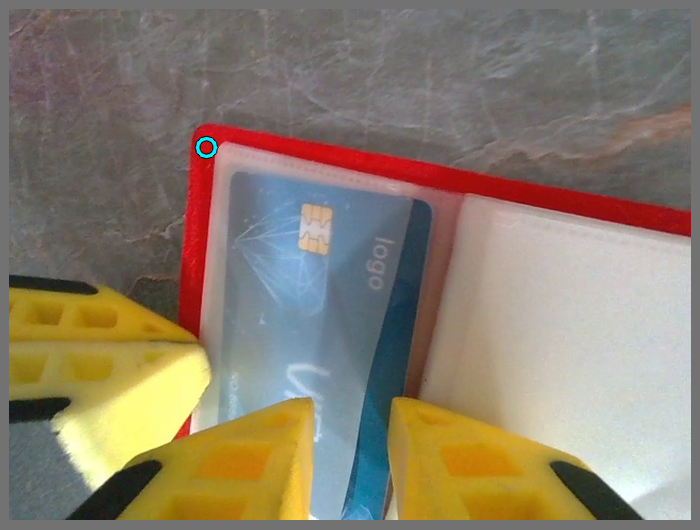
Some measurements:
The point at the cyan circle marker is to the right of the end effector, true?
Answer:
No
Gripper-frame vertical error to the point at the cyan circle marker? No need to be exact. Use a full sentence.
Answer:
The up/down move of the end effector in its own frame that lines it up with the point at the cyan circle marker is 5cm up.
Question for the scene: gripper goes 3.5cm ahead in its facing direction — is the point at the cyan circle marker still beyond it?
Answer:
Yes
